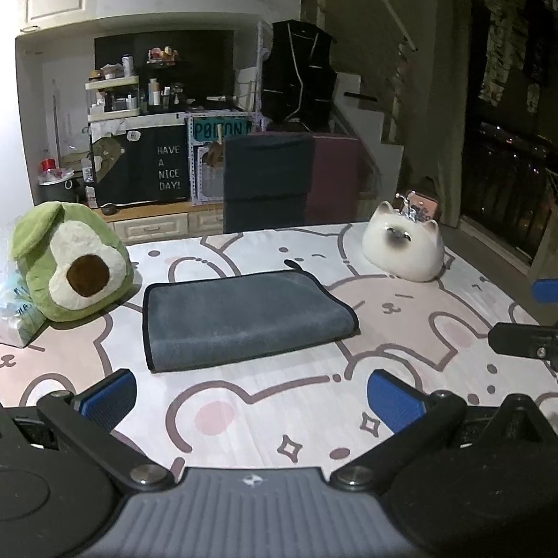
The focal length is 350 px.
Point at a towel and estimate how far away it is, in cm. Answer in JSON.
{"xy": [244, 319], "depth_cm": 51.0}
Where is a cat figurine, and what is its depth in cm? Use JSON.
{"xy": [403, 249], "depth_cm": 61.4}
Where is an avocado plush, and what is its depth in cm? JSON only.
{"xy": [75, 263], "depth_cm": 47.7}
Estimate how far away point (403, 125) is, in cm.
241.3
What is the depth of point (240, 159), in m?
1.261
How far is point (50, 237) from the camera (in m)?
0.458
